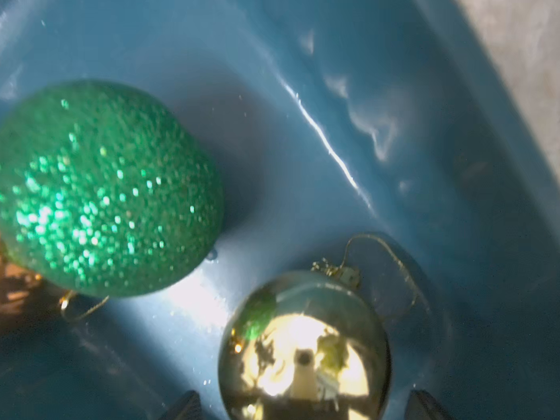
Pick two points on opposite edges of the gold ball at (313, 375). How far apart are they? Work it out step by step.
True span ≈ 5.5 cm
Edges: (229, 323), (380, 417)
Span in the image = √((380 - 229)² + (417 - 323)²) = 178 px
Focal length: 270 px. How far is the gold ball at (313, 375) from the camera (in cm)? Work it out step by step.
Depth = focal length · true span / span in the image = 270 · 5.5 / 178 = 8.3 cm
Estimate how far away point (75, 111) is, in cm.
6.4
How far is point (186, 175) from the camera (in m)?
0.075
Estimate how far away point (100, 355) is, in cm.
12.6
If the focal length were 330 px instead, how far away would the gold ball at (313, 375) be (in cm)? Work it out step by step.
Depth = focal length · true span / span in the image = 330 · 5.5 / 178 = 10.2 cm
